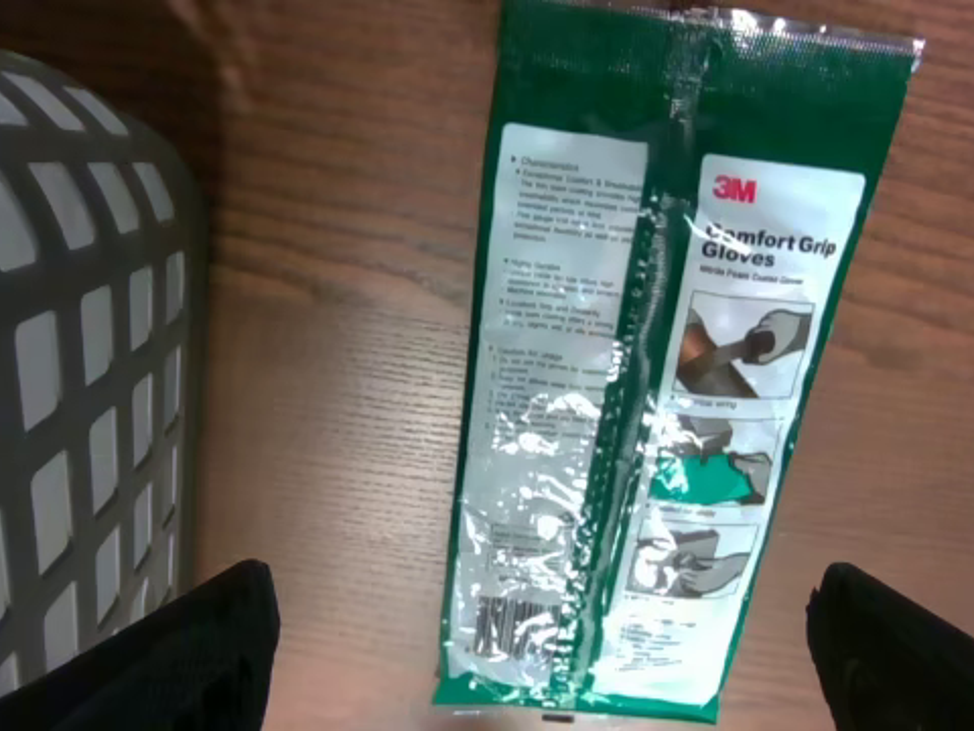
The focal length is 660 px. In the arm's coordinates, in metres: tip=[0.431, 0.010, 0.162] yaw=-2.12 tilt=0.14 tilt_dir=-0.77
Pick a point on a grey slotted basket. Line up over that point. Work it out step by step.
Grey slotted basket: pixel (43, 214)
Spot straight below the gripper: (520, 322)
Offset right in the picture ~ -0.099 m
Offset up in the picture ~ 0.049 m
Picture right, in the arm's axes = (cos(yaw), sin(yaw)) = (cos(-2.12), sin(-2.12)) = (-0.522, -0.853)
Picture up, in the arm's axes = (-sin(yaw), cos(yaw)) = (0.853, -0.522)
Move = offset right * picture right + offset up * picture up = -0.099 * (-0.522, -0.853) + 0.049 * (0.853, -0.522) = (0.093, 0.059) m
Target = tip + move = (0.431, 0.010) + (0.093, 0.059) = (0.524, 0.069) m
Length of the move = sqrt(0.093**2 + 0.059**2) = 0.110 m
Lined up to begin with (within 0.02 m)? 0.110 >= 0.02, so no
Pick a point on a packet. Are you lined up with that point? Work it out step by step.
Packet: pixel (692, 124)
Spot straight below the gripper: (520, 322)
Offset right in the picture ~ 0.059 m
Offset up in the picture ~ 0.070 m
Picture right, in the arm's axes = (cos(yaw), sin(yaw)) = (cos(-2.12), sin(-2.12)) = (-0.522, -0.853)
Picture up, in the arm's axes = (-sin(yaw), cos(yaw)) = (0.853, -0.522)
Move = offset right * picture right + offset up * picture up = 0.059 * (-0.522, -0.853) + 0.070 * (0.853, -0.522) = (0.029, -0.087) m
Target = tip + move = (0.431, 0.010) + (0.029, -0.087) = (0.460, -0.077) m
Length of the move = sqrt(0.029**2 + (-0.087)**2) = 0.092 m
Lined up (within 0.02 m)? 0.092 >= 0.02, so no
